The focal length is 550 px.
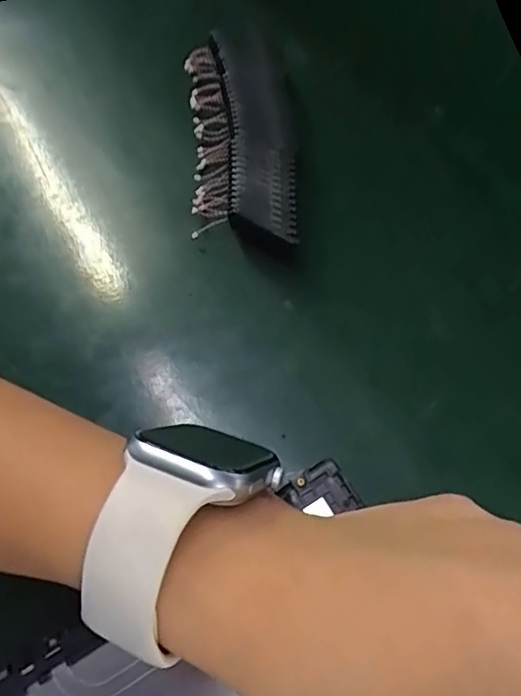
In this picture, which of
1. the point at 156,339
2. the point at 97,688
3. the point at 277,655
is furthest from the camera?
the point at 156,339

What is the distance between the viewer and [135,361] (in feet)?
0.855

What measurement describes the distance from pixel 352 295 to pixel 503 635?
16.9 cm

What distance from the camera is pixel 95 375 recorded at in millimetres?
262

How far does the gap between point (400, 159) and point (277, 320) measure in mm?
138

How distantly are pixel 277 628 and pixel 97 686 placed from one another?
0.104m

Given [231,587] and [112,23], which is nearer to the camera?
[231,587]

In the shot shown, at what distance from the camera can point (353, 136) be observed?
32.3cm

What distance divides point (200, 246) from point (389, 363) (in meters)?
0.115

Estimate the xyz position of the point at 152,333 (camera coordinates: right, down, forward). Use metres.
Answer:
(-0.053, -0.007, 0.267)

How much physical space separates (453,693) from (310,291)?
0.185 m

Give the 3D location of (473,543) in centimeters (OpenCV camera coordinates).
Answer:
(6.1, 5.6, 15.8)

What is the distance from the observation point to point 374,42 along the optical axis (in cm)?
33.6

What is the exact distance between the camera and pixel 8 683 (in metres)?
0.190

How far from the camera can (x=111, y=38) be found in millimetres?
295

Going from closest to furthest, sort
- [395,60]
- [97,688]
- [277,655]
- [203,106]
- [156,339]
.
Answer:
[277,655] < [97,688] < [156,339] < [203,106] < [395,60]

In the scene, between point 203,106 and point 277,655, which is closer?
point 277,655

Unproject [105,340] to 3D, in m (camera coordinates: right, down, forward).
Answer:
(-0.077, -0.004, 0.272)

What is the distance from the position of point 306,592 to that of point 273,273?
0.173 meters

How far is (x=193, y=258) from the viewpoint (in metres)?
0.288

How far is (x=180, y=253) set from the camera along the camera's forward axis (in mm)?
290

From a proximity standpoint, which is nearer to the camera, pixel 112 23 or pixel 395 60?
pixel 112 23

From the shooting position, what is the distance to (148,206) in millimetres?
294
